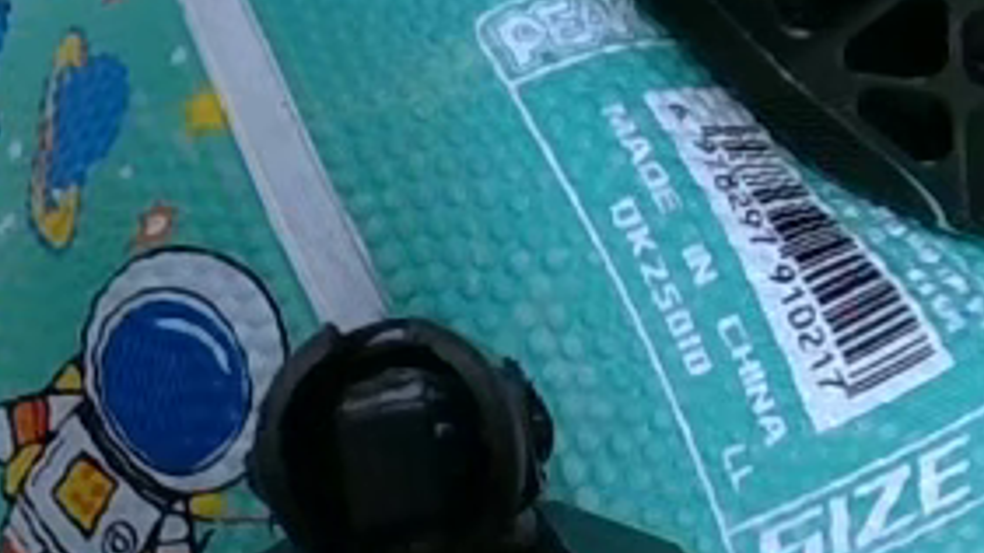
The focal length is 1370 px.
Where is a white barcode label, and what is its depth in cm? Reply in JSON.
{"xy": [852, 337], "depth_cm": 10.6}
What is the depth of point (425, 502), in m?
0.09
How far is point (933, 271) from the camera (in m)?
0.11
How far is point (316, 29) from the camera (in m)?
0.11
